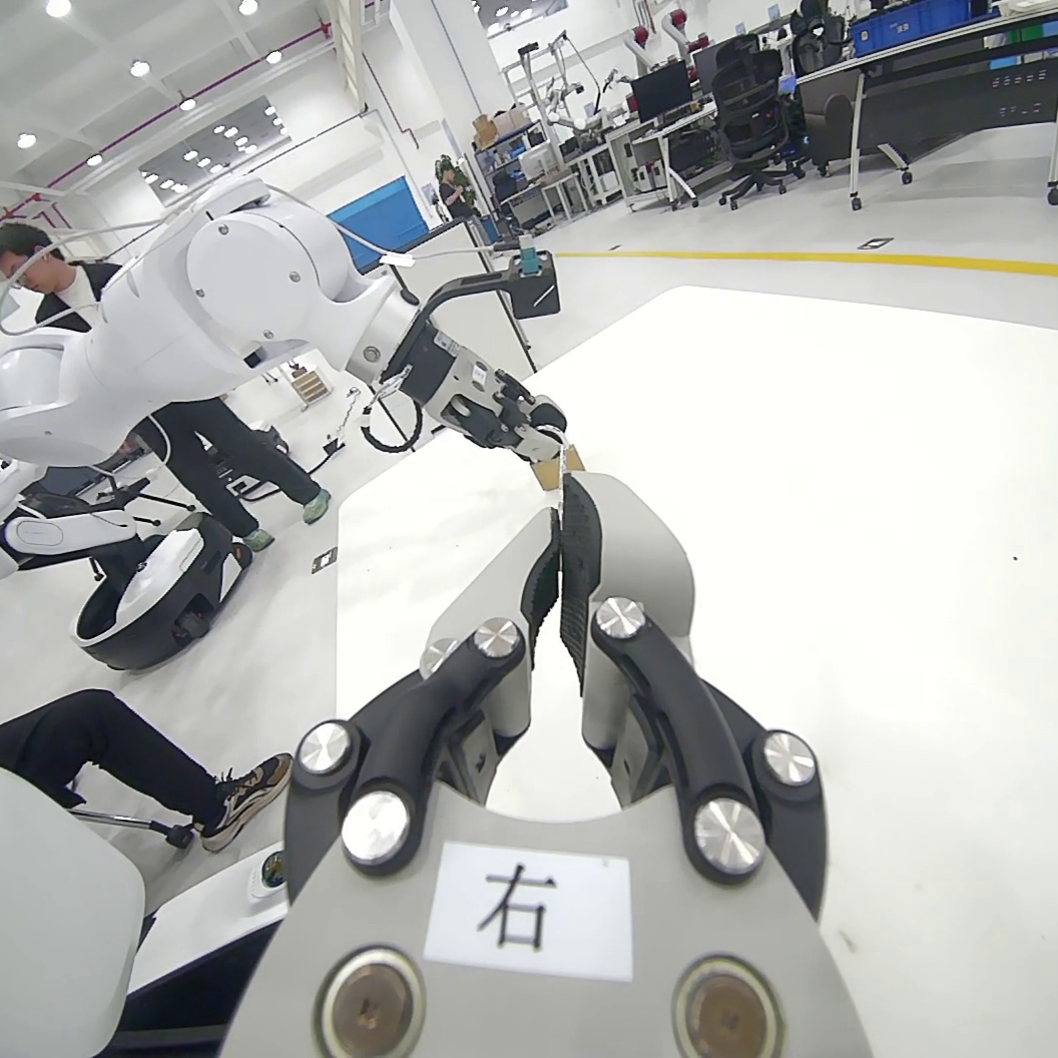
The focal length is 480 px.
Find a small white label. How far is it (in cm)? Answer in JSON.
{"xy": [507, 909], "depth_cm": 5.2}
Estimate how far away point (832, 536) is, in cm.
27.8
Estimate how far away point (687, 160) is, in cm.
440.6
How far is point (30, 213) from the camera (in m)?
4.58
